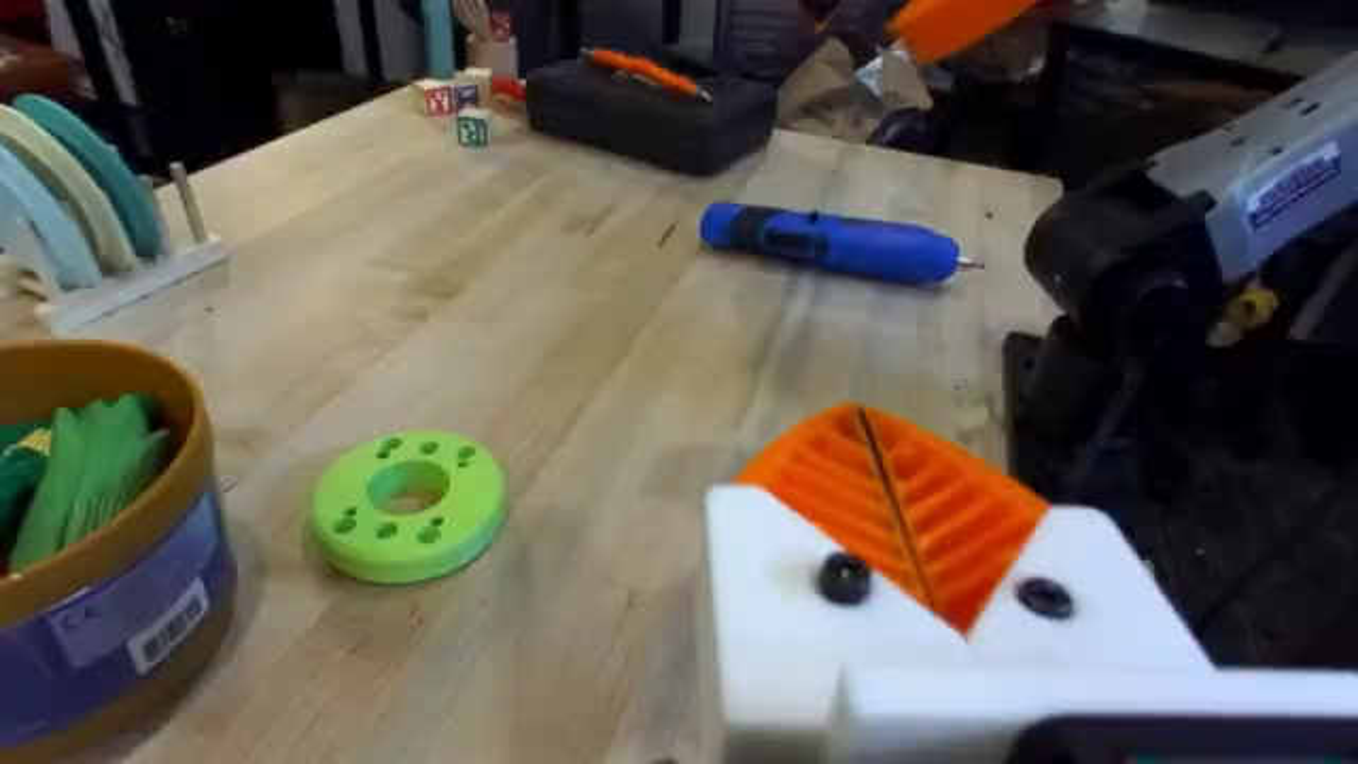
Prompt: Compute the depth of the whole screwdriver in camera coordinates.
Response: 60.6 centimetres

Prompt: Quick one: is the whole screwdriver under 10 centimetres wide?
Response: Yes

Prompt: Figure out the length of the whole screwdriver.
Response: 20.4 centimetres

